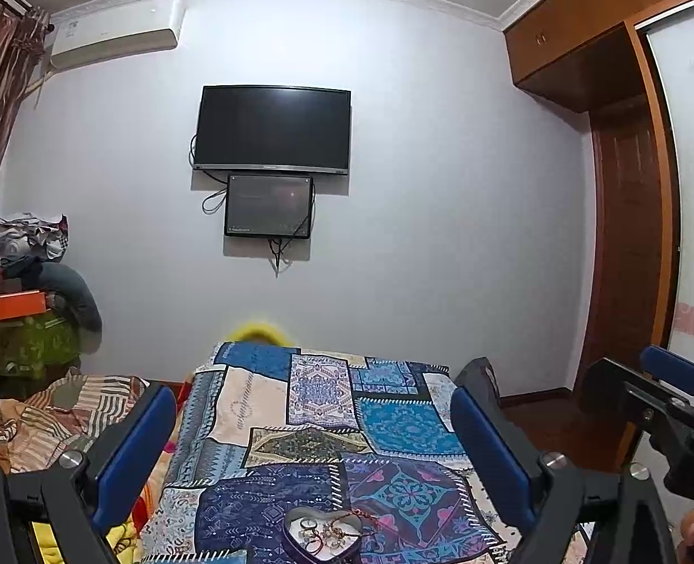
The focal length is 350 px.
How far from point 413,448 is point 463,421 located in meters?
0.659

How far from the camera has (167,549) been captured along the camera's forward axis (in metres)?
0.315

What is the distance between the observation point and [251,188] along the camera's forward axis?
4.921 ft

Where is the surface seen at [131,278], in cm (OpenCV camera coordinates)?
(-108.9, -2.5, 150.3)

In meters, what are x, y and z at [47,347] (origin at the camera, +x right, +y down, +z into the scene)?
(-1.368, 0.296, 1.119)

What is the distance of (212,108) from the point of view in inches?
56.07

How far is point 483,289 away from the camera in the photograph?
184.8 cm

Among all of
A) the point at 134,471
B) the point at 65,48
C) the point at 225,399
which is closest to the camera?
the point at 134,471

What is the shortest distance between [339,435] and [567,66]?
207.8 cm

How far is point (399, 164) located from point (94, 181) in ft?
5.308

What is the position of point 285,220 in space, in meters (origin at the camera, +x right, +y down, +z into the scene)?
(-0.281, -0.285, 1.543)

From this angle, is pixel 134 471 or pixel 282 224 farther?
pixel 282 224

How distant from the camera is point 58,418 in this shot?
0.701 m

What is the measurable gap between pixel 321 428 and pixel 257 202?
3.652 feet

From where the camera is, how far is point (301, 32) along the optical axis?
1.513m

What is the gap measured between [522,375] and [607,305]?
29.39 inches

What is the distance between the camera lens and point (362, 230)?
1.690 metres

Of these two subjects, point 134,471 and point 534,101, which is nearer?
point 134,471

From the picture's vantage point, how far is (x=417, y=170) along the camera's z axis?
1706 millimetres

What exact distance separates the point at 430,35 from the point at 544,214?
1285mm

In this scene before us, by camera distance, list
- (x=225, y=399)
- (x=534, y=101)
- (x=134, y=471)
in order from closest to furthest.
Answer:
(x=134, y=471) < (x=225, y=399) < (x=534, y=101)

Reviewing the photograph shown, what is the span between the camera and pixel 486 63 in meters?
1.718
